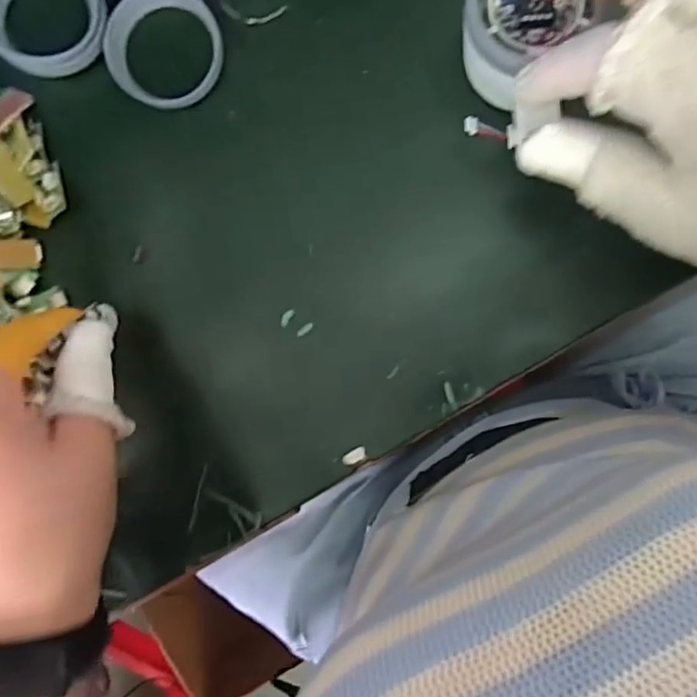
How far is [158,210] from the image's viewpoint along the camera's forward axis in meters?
0.316

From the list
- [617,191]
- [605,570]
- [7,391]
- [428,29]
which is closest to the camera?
[605,570]

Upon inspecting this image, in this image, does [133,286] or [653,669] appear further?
[133,286]

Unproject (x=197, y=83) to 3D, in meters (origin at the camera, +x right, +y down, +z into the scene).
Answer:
(-0.077, -0.138, 0.313)

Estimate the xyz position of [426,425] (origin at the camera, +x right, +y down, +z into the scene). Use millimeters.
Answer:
(42, 40, 296)

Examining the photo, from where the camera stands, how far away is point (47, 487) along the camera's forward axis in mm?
234

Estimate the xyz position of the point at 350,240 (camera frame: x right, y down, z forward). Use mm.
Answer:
(3, -57, 306)

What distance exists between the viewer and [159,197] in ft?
1.034

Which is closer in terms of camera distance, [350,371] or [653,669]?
[653,669]

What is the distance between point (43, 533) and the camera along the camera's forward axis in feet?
0.759

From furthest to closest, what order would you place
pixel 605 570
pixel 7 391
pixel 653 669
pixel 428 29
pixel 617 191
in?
pixel 428 29, pixel 7 391, pixel 617 191, pixel 605 570, pixel 653 669

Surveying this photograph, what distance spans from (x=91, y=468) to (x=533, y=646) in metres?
0.182

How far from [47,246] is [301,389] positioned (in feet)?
0.521

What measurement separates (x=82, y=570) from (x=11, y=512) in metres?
0.035

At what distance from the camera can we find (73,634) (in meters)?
0.233

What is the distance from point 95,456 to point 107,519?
2.7cm

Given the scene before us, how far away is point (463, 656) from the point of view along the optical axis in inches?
7.05

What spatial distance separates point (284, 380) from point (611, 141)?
19.1 cm

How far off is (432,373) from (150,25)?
0.768 ft

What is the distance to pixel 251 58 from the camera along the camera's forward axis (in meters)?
0.311

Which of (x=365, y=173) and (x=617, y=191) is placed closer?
(x=617, y=191)

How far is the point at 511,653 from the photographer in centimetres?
17.2

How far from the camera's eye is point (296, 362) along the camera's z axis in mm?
309
